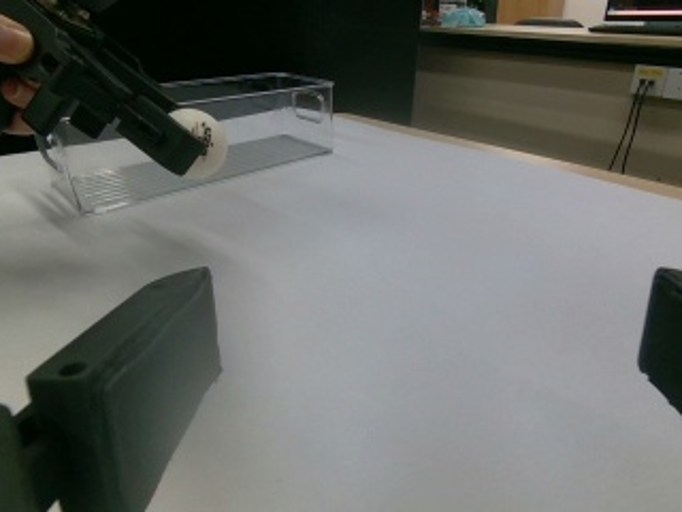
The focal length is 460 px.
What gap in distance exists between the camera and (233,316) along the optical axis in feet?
0.82

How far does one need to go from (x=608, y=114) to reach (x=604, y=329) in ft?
4.66

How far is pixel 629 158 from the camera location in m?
1.36

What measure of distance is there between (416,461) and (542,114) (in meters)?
1.60

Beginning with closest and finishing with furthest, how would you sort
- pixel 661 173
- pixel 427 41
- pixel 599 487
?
pixel 599 487
pixel 661 173
pixel 427 41

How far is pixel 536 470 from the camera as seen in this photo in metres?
0.16

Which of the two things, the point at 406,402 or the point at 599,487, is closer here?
the point at 599,487

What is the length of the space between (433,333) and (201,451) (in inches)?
4.57

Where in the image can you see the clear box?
[267, 124]

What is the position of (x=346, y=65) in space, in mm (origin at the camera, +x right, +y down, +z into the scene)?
(14, -409, 994)

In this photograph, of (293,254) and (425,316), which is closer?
(425,316)

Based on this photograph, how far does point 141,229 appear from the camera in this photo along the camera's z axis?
0.35m

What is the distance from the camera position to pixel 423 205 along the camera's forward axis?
1.211 ft

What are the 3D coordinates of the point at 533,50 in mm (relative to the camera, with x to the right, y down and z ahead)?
(637, -680, 1469)

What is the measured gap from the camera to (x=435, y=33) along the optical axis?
1.72 m

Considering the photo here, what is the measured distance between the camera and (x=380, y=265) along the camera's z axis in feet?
0.94

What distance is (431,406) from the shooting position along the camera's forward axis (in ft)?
0.61

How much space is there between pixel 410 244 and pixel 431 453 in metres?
0.17
